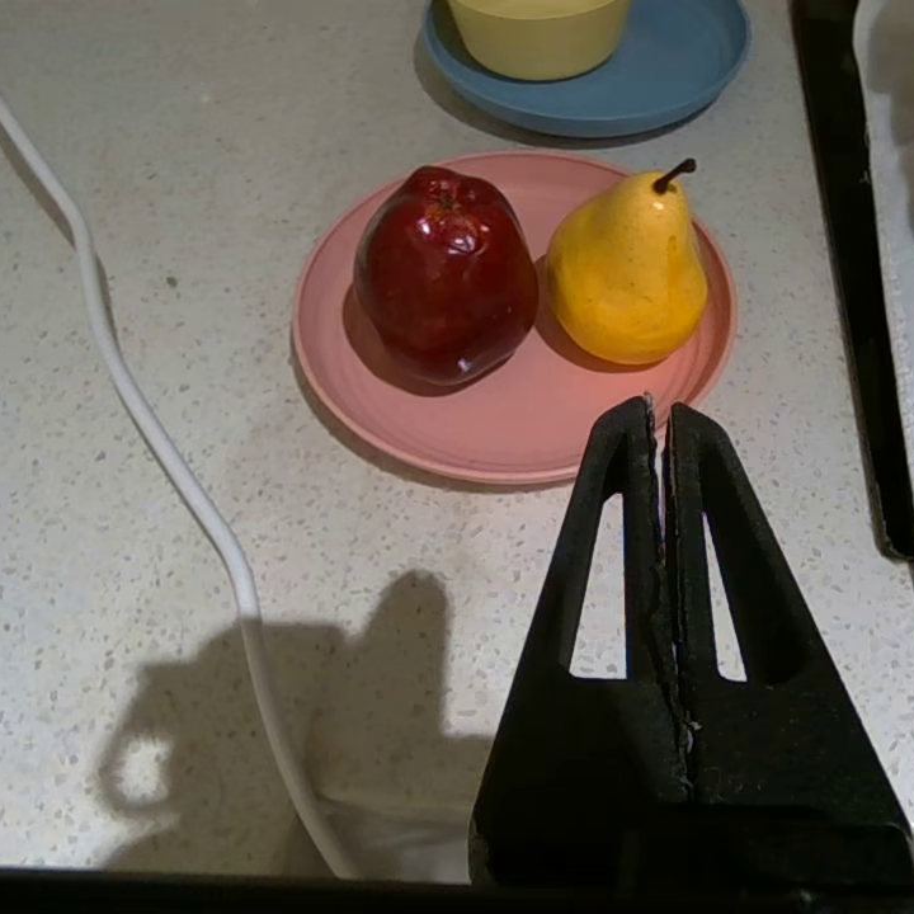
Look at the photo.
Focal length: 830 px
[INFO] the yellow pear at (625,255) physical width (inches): 2.4
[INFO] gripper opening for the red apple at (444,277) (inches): 2.6
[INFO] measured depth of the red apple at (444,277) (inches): 11.4
